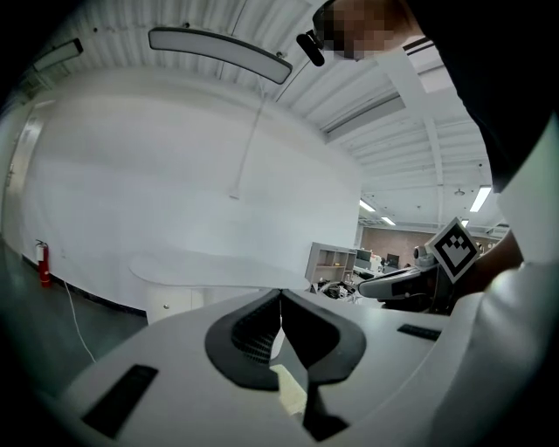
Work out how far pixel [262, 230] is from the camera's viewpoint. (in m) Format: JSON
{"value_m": 1.26}
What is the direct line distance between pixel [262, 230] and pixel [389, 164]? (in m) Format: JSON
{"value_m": 2.32}
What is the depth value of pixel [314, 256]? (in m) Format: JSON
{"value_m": 1.53}
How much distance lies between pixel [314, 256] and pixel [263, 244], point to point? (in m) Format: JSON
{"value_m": 0.65}
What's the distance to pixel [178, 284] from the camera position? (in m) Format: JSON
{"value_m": 0.48}
